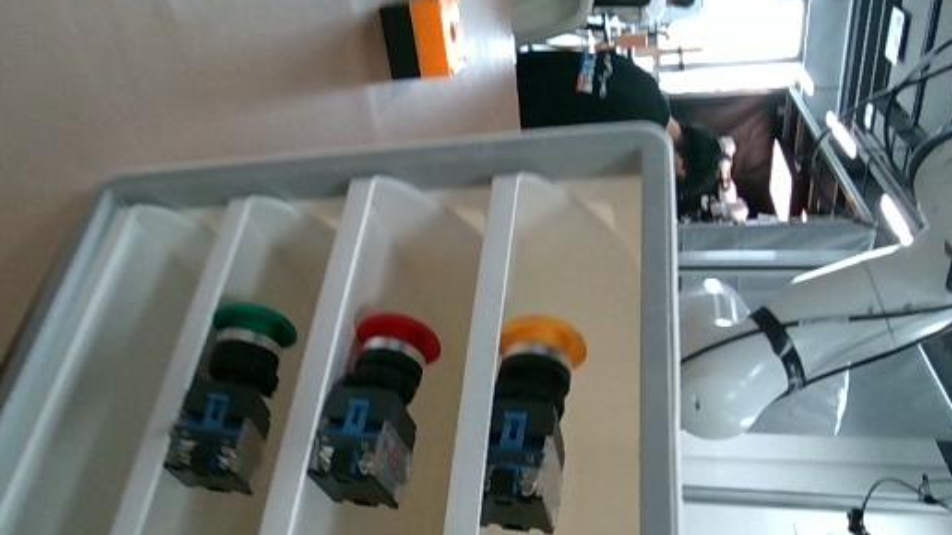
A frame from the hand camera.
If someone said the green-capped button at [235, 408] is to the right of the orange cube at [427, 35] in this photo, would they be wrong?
yes
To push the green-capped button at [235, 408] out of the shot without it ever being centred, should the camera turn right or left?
right
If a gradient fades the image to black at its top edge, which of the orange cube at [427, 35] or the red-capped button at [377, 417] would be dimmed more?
the orange cube
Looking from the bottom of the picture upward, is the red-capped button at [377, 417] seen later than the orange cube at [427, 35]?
no
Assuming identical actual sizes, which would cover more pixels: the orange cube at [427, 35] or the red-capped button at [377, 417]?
the red-capped button
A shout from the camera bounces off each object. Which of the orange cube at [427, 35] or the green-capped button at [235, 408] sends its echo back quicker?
the green-capped button
